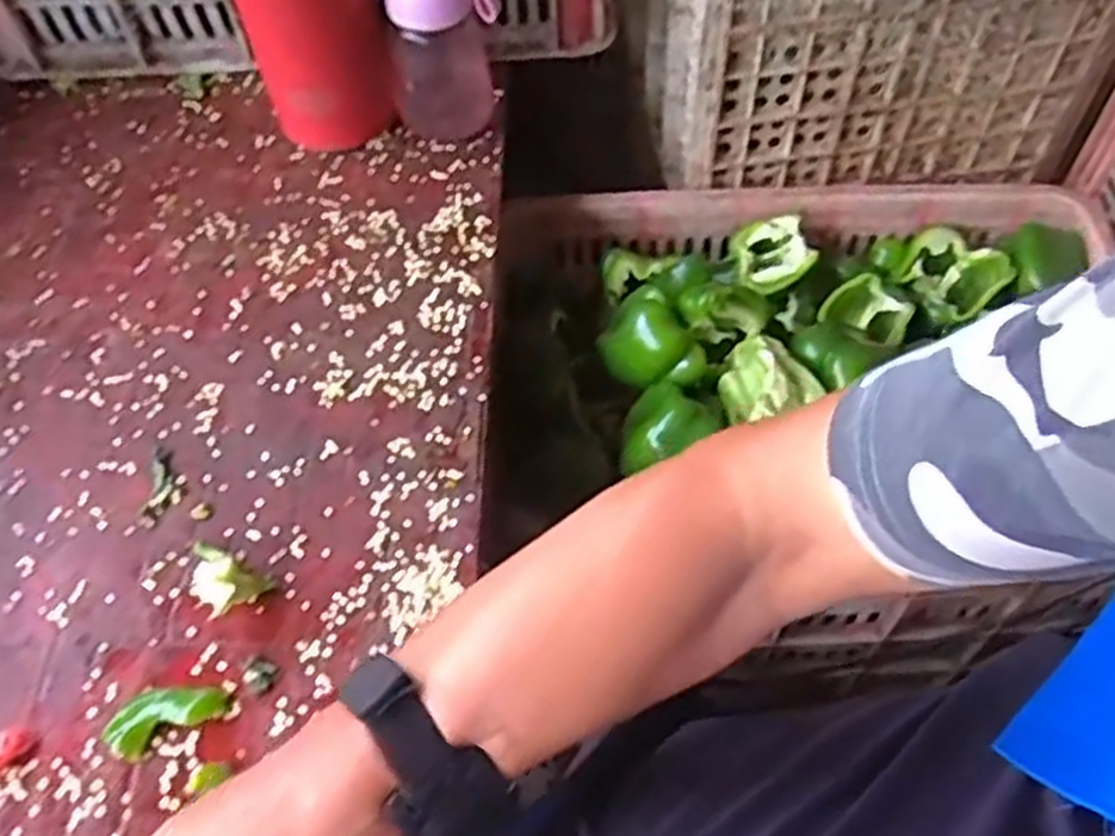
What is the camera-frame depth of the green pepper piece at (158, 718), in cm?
46.2
